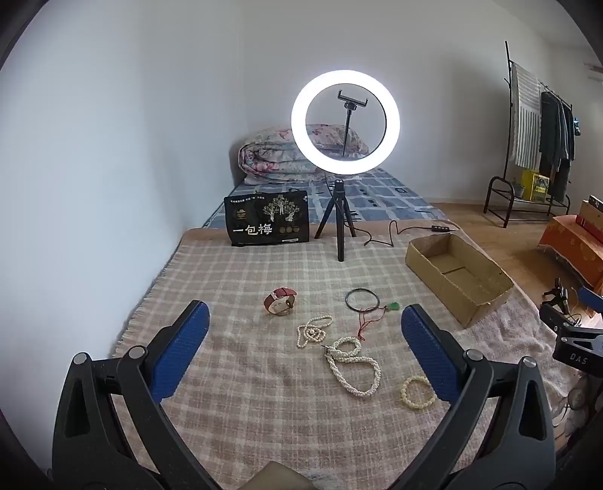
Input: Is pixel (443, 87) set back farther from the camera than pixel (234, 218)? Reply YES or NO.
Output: YES
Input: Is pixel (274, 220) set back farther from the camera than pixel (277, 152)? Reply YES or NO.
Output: NO
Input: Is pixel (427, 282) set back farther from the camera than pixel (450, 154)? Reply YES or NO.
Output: NO
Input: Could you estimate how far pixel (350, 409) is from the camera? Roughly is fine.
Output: 10 inches
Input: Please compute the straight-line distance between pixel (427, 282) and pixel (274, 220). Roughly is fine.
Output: 17 inches
